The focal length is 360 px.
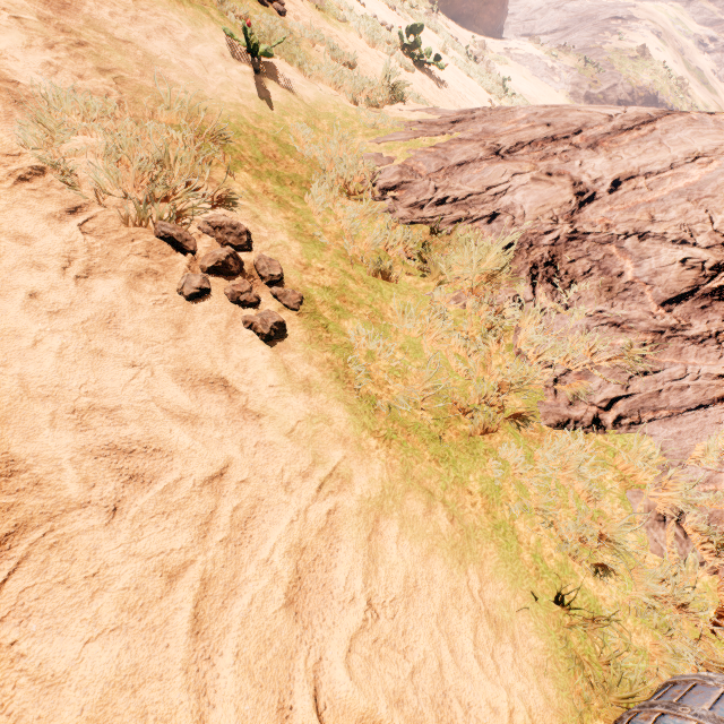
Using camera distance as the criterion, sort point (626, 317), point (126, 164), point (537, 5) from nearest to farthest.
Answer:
point (126, 164) < point (626, 317) < point (537, 5)

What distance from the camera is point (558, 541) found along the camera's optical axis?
168 centimetres

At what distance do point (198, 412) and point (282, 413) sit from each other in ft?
1.02

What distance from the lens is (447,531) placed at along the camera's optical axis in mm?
1484

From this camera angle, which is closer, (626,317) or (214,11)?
(626,317)

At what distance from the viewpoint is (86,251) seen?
1479mm

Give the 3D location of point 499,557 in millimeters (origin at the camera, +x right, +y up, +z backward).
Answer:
(572, -812, -1506)

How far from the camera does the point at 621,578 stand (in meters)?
1.69

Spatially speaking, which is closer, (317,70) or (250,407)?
(250,407)

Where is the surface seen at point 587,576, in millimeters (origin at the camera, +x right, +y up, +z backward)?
(1026, -974, -1646)

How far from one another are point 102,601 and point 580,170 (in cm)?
356

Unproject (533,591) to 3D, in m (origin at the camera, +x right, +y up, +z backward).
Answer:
(0.70, -0.94, -1.48)

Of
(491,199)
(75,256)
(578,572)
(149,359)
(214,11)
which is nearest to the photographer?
(149,359)

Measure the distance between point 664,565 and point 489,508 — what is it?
0.99 metres

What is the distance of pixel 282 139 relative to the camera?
2924mm

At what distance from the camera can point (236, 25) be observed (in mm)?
3828

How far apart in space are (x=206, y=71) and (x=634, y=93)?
116ft

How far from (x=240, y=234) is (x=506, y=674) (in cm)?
220

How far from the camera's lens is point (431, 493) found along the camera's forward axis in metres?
1.57

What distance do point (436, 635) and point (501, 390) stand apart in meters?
1.30

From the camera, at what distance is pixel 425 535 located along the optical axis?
1.43 metres

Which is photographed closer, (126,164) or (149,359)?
(149,359)

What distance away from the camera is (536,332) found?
2213 millimetres
